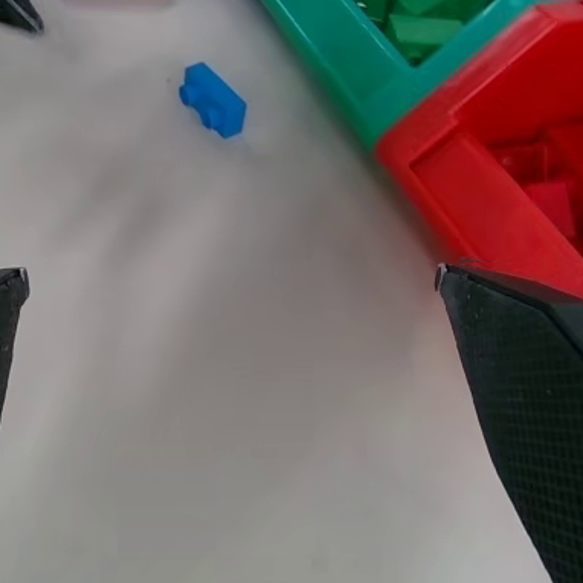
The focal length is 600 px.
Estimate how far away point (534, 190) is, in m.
0.188
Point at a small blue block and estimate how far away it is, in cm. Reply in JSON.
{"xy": [206, 93], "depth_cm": 24.1}
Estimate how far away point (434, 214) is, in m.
0.194
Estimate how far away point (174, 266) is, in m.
0.205
